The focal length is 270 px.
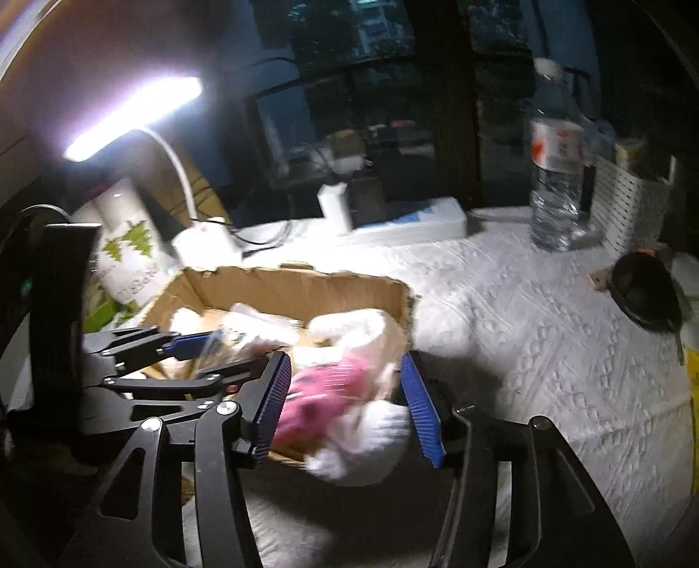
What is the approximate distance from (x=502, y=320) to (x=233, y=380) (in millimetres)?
217

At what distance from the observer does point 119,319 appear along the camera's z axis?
35.0 cm

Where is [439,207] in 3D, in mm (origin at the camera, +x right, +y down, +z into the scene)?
(126, -104, 336)

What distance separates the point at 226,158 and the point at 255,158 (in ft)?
0.19

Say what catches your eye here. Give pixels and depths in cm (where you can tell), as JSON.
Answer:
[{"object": "desk lamp", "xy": [135, 118]}, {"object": "white towel", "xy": [363, 441], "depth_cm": 10.5}, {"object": "pink plush toy", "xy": [325, 386]}]

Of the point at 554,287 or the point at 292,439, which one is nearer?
the point at 292,439

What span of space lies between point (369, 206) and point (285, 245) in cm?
15.1

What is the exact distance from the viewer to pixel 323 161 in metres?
0.42

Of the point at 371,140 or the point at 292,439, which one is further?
the point at 371,140

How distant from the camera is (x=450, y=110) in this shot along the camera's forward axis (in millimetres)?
316

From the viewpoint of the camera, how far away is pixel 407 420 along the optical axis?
0.11 meters

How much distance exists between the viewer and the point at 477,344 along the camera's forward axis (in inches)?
7.91

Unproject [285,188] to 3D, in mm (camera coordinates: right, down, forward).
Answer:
(-106, -170, 447)

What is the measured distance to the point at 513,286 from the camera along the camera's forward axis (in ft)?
0.77

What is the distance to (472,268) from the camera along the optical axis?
27.0 cm

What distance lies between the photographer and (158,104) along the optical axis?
167mm

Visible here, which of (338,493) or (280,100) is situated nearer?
(338,493)

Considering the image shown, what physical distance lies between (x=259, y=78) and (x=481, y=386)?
20.13 inches
